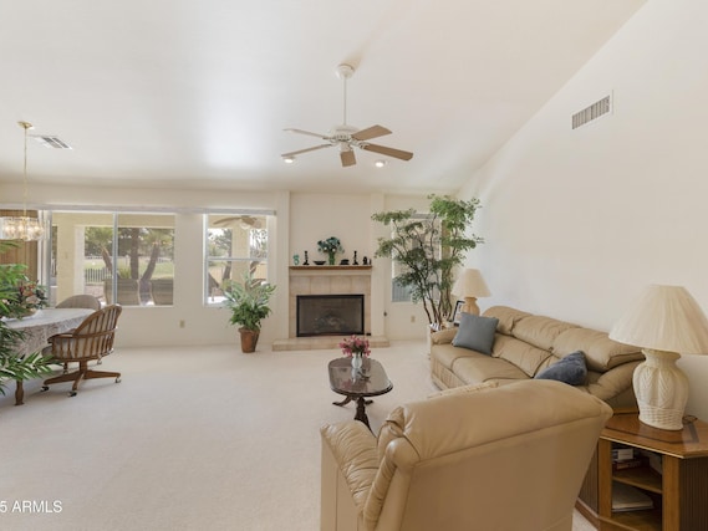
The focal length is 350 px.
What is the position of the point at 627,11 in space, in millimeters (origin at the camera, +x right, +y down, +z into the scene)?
(2079, -1925, 2567)

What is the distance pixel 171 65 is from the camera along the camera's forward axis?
3011 millimetres

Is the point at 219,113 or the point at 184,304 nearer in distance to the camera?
the point at 219,113

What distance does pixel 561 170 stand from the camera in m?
3.46

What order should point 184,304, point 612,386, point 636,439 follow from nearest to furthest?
point 636,439, point 612,386, point 184,304

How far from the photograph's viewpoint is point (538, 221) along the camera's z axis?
3847 millimetres

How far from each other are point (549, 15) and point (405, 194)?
3.75 metres

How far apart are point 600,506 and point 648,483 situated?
268 mm

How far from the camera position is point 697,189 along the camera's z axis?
83.9 inches

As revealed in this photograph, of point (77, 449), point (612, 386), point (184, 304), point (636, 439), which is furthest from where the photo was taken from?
point (184, 304)

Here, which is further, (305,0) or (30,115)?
(30,115)

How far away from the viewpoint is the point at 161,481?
2262 mm

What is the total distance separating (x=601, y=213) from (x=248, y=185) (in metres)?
4.85

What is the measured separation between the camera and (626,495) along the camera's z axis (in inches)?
72.6

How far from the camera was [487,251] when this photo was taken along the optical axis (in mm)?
5046

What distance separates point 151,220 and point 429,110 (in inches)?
185

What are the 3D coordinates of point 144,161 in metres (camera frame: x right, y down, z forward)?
(-2.77, -1.39, 4.84)

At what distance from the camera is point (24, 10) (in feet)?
8.22

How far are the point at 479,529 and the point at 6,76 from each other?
4603mm

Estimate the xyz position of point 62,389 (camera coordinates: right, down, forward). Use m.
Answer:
(-3.05, 1.31, 3.86)

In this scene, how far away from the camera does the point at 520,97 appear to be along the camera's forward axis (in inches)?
141

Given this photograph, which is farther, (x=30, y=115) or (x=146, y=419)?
(x=30, y=115)

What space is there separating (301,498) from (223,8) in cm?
320
